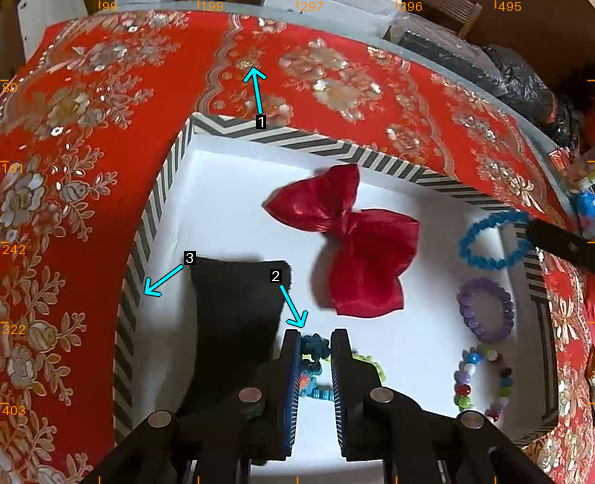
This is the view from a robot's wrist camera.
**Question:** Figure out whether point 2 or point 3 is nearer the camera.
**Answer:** Point 3

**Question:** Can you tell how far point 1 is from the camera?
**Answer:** 277 mm

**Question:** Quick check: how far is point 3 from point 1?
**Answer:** 253 mm

